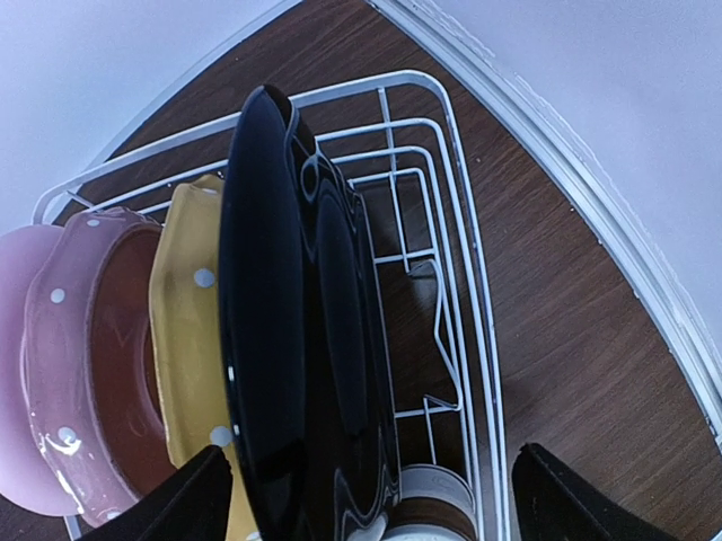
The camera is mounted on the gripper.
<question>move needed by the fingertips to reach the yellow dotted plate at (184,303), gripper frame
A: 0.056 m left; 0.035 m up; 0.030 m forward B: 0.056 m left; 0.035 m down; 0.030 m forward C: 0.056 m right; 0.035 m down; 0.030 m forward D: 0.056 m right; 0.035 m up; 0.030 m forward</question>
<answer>A</answer>
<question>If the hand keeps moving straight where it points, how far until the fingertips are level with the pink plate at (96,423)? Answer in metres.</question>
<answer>0.015 m</answer>
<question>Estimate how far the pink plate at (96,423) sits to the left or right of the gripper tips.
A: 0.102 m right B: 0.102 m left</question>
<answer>B</answer>
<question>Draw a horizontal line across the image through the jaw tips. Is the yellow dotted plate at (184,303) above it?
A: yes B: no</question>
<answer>A</answer>
